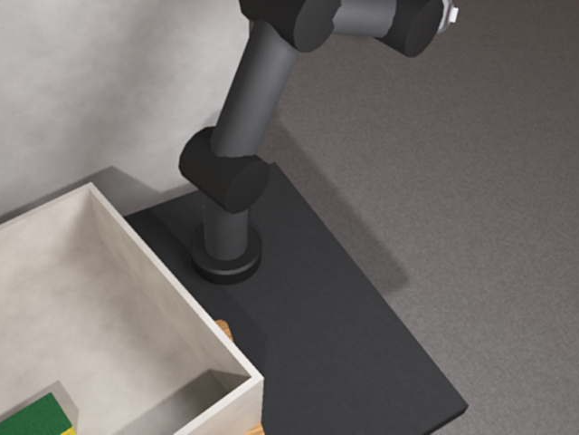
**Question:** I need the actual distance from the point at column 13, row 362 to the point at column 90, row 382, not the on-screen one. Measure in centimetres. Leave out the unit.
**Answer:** 11.2

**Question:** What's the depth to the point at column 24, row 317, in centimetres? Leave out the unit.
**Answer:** 93.3

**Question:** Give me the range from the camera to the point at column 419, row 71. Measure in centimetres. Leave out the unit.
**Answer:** 274.1

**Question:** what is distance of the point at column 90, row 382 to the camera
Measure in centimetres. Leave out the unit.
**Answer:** 87.3

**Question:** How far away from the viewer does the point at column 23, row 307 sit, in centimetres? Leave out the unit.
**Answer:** 94.4

